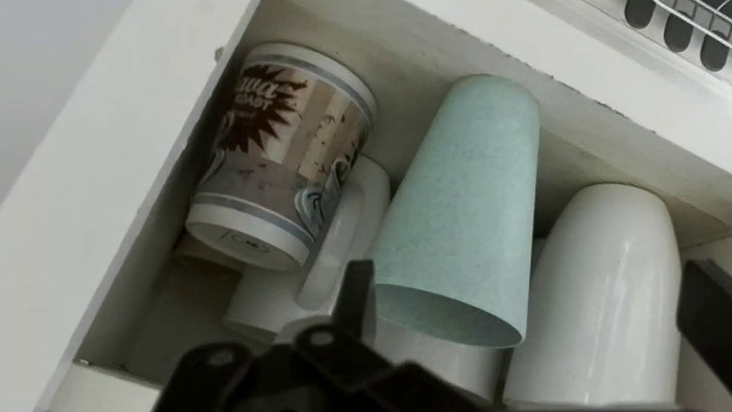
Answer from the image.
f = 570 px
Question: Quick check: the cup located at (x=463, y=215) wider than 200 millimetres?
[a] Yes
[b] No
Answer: [b] No

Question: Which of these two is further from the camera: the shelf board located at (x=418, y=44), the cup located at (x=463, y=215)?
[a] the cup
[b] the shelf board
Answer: [b] the shelf board

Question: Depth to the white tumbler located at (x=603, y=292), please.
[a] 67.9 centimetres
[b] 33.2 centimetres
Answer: [b] 33.2 centimetres

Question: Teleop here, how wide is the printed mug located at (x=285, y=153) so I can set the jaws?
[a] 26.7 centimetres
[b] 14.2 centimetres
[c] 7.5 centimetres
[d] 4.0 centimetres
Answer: [c] 7.5 centimetres

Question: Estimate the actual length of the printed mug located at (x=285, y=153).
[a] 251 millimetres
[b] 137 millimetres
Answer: [b] 137 millimetres

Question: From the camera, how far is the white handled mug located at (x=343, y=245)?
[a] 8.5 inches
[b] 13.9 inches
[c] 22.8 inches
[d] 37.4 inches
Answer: [b] 13.9 inches

